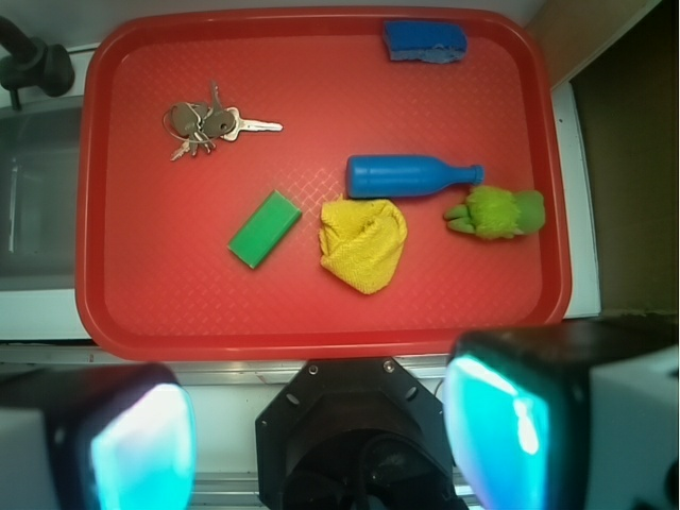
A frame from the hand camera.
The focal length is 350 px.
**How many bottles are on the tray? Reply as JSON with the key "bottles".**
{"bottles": 1}

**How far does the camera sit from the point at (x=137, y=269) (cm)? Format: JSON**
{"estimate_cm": 29.4}

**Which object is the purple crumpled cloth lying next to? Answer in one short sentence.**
The crumpled cloth is yellow, not purple, and it lies next to the blue bottle.

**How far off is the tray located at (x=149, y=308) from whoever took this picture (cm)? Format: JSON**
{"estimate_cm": 29.1}

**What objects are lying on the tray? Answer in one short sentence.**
The tray holds a bunch of keys, a green block, a blue bottle, a yellow cloth, a fuzzy green toy and a blue sponge-like block.

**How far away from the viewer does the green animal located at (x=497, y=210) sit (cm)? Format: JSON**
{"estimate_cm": 26.9}

